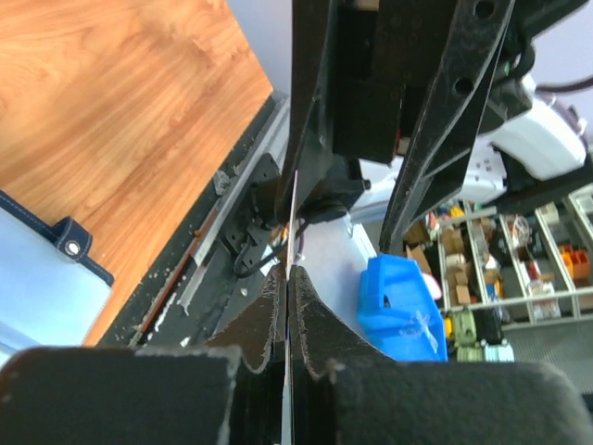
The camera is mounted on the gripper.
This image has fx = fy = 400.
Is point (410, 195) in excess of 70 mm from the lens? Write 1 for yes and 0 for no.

1

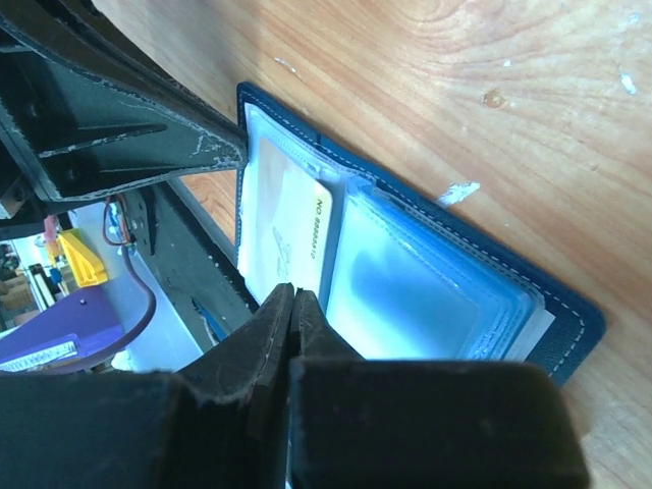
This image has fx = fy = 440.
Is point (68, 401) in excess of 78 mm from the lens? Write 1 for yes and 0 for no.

0

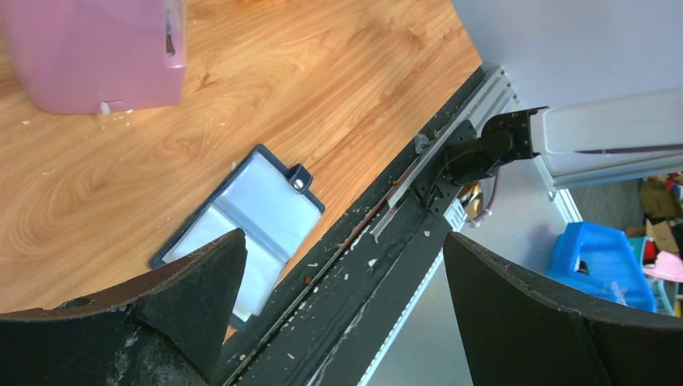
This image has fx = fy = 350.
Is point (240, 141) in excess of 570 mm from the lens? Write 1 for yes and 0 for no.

0

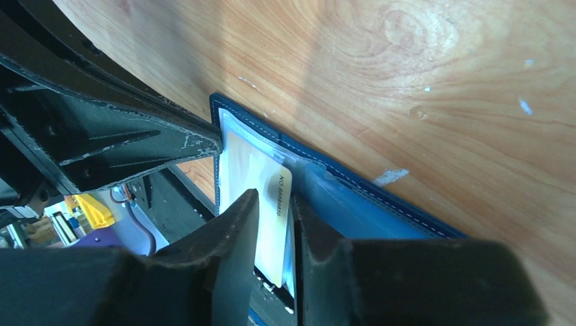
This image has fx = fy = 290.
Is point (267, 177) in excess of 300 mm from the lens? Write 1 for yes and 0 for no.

0

